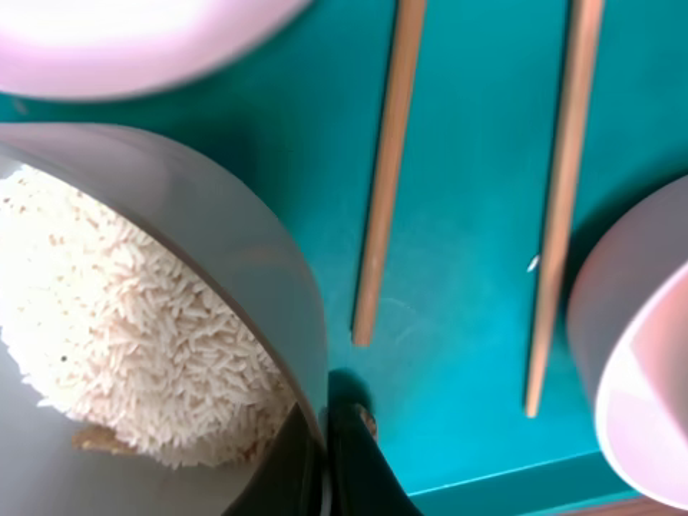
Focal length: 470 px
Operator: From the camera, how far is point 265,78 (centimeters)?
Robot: Approximately 13.8 centimeters.
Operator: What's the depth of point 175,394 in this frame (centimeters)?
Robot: Point 175,394 sits about 13.0 centimeters away.
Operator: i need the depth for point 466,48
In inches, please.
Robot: I'd say 5.3 inches.
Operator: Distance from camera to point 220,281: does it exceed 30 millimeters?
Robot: yes
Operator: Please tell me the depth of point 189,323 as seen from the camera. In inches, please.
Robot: It's about 4.9 inches away.
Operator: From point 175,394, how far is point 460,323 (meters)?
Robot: Roughly 0.105 meters in a straight line.
